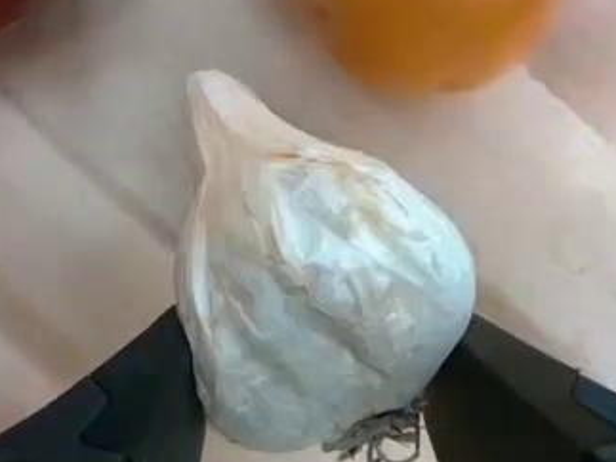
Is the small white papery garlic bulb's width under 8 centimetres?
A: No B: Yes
B

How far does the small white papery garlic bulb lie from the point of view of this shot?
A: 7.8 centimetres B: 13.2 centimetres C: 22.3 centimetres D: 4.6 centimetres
A

